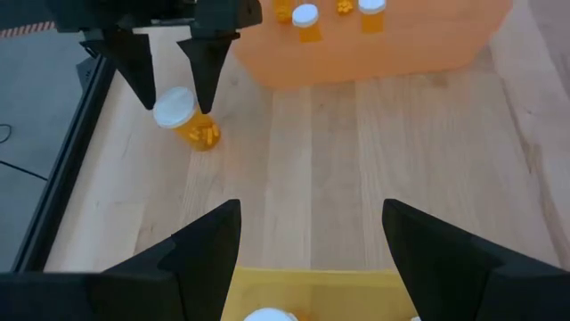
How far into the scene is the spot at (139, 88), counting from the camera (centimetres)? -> 27.9 cm or so.
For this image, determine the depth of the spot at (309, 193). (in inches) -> About 11.0 in.
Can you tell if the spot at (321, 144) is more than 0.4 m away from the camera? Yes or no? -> no
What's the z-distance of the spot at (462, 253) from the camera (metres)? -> That's 0.065 m.
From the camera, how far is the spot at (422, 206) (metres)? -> Its depth is about 0.250 m.
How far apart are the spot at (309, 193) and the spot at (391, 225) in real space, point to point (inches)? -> About 7.1 in apart.
